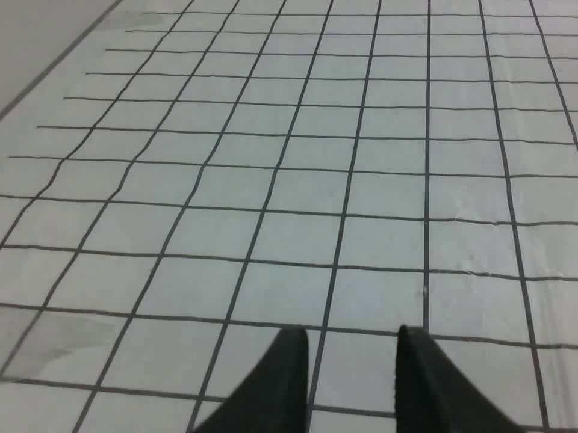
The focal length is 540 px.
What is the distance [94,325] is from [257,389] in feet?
0.693

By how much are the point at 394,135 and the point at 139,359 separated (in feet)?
0.708

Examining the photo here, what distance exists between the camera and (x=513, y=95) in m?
0.389

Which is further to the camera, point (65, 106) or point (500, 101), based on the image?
point (65, 106)

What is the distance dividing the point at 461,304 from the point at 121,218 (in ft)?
0.661

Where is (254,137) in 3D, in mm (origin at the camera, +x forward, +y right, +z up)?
(381, -23, 55)

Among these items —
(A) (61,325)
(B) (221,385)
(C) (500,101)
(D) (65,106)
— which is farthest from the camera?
(D) (65,106)

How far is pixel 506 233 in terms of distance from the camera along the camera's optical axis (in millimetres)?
292

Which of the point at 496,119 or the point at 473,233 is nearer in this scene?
the point at 473,233

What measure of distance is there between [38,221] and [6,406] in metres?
0.122

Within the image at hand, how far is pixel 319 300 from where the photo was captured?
0.272 metres

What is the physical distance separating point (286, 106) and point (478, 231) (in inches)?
7.08

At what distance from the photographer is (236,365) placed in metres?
0.251

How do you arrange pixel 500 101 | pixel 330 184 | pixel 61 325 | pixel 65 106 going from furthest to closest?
pixel 65 106, pixel 500 101, pixel 330 184, pixel 61 325

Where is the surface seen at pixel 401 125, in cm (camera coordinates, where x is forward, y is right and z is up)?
(37.6, 7.9, 6.4)

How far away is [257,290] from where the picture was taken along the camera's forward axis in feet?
0.925

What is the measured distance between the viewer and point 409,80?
41.8 cm

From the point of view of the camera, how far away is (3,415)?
0.246 metres

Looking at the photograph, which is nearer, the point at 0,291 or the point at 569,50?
the point at 0,291

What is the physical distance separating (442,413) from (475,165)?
11.10 inches

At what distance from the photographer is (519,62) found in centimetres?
42.2

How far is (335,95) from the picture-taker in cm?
41.1

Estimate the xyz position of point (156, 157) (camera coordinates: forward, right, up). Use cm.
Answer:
(37.4, -8.9, 3.9)
